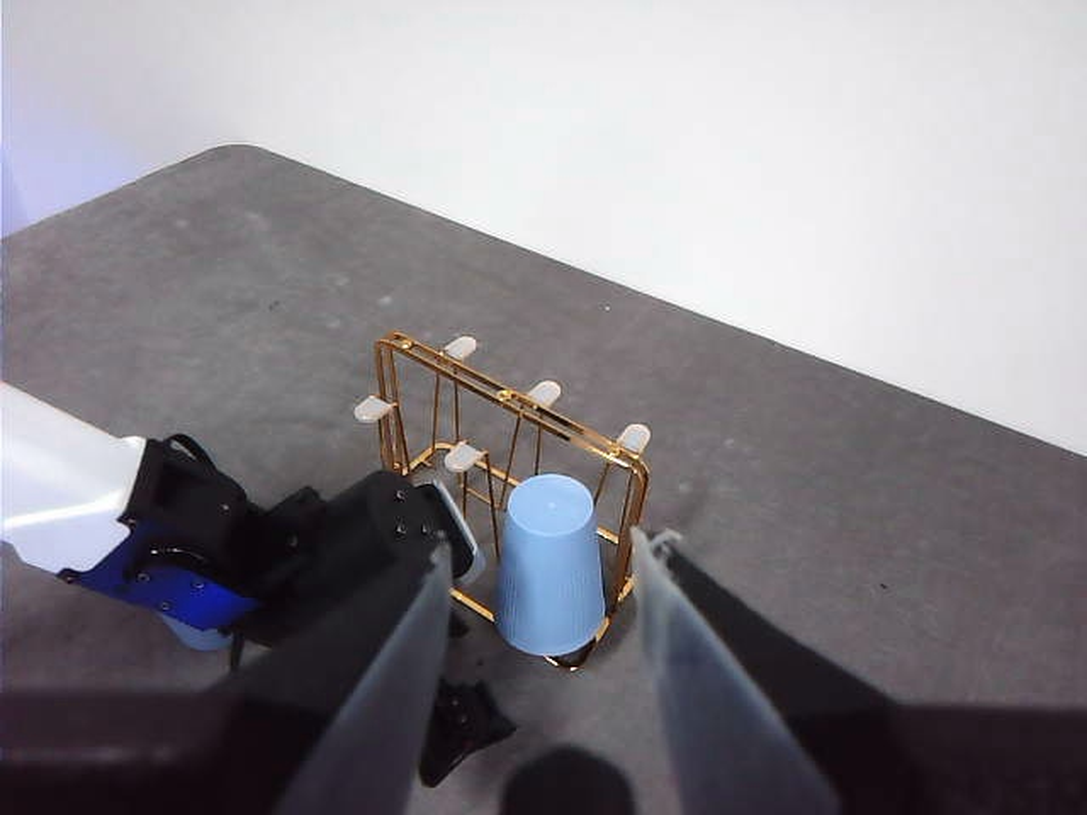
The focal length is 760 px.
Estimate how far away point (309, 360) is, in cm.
78.8
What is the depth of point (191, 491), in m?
0.37
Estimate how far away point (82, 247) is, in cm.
88.1
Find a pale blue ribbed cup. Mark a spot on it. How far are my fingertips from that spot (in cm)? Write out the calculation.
Where the fingertips would meet: at (556, 552), depth ≈ 13.4 cm
Pale blue ribbed cup: at (549, 610), depth ≈ 51.1 cm
Forward = object depth − fingertip depth = 51.1 − 13.4 = 37.7 cm
Right of the fingertips ≈ -0.5 cm
Down from the fingertips ≈ 11.1 cm
Distance = √(forward² + right² + down²) = √(37.7² + (-0.5)² + 11.1²) = 39.3 cm
